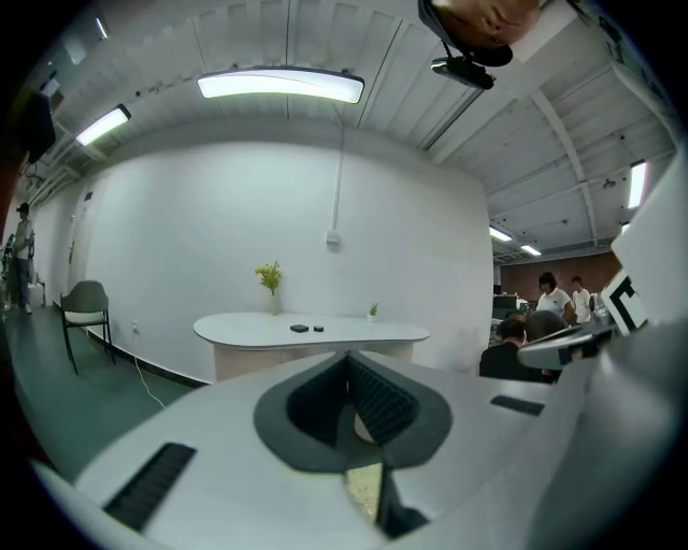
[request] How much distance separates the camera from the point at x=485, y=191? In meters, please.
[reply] About 1.771 meters.
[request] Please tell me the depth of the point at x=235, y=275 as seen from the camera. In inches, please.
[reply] About 40.2 inches.
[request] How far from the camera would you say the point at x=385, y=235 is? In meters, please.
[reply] About 1.260 meters.
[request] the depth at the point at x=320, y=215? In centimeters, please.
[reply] About 116.6 centimeters.
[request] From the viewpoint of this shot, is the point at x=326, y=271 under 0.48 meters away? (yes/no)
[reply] No.
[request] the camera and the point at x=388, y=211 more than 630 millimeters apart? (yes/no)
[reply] Yes.
